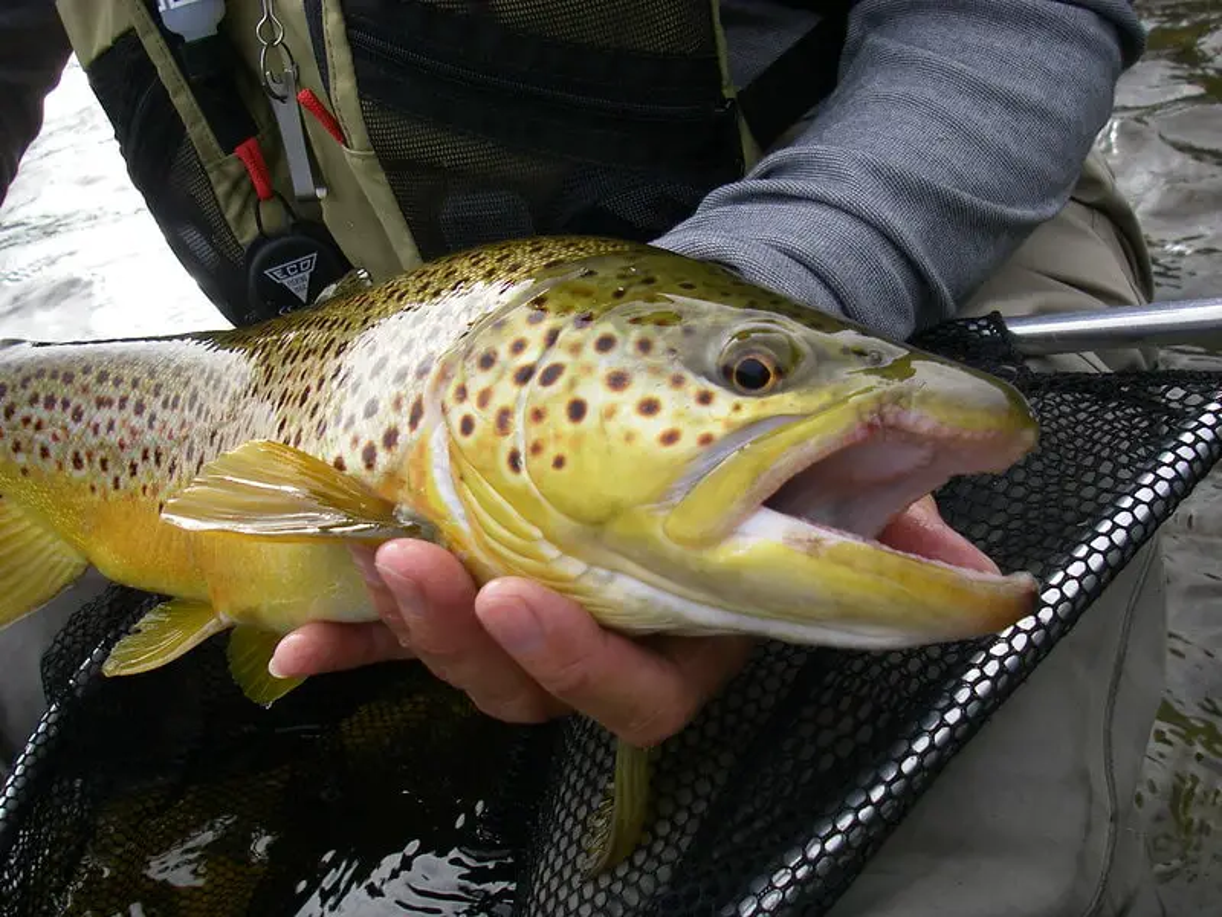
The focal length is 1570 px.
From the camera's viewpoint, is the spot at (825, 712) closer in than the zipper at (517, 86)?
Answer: yes
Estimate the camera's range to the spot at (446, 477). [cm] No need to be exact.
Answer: 43cm
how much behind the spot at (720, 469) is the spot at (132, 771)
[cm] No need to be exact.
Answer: 18cm
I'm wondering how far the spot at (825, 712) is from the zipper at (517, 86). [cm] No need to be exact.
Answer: 27cm
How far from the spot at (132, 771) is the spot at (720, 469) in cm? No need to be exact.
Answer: 28cm
